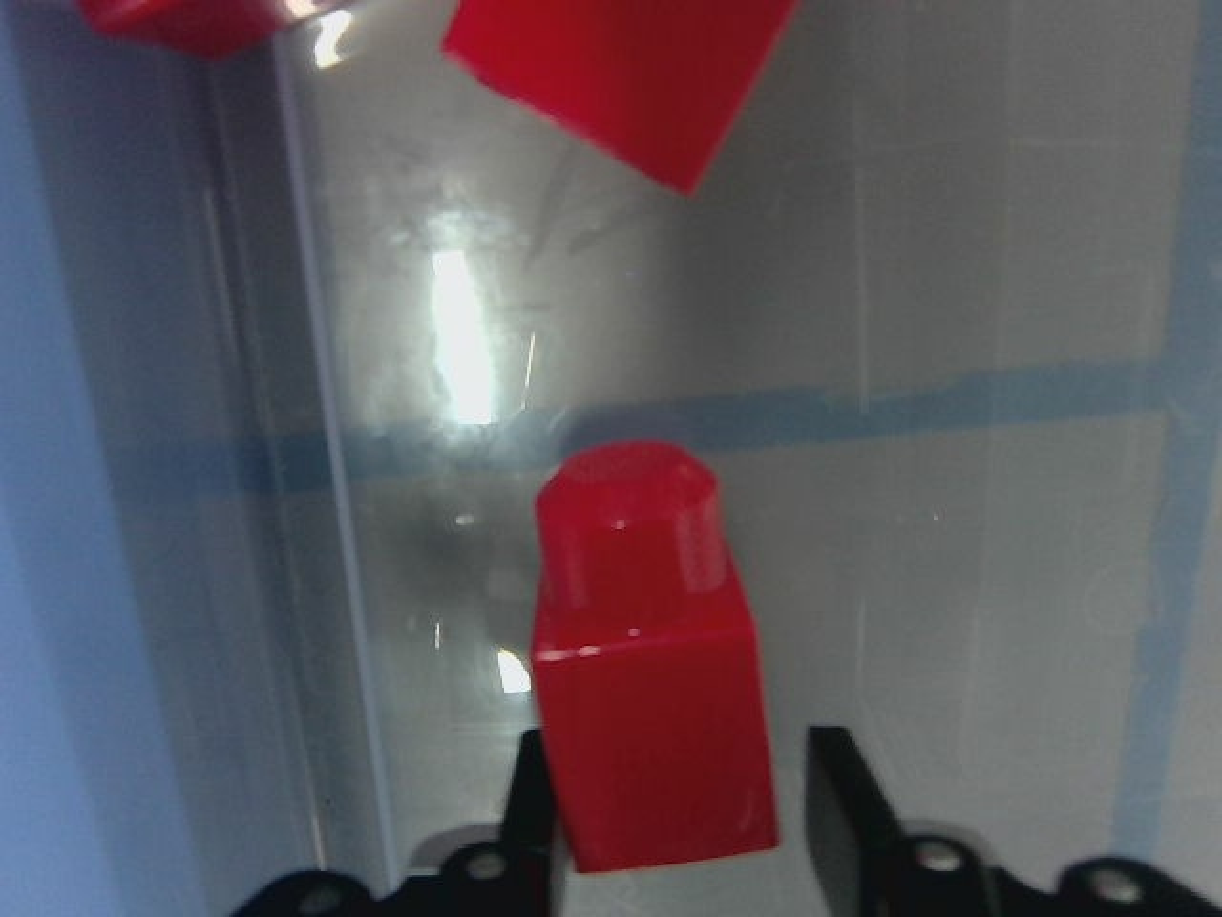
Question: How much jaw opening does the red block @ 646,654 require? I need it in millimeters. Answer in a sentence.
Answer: The red block @ 646,654 is roughly 29 millimeters across.

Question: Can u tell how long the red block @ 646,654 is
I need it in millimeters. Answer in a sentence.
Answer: The object referred to as the red block @ 646,654 is roughly 60 millimeters long.

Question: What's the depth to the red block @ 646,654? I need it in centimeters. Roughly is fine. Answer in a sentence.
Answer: Along the camera's viewing axis, the red block @ 646,654 is 12 centimeters out.

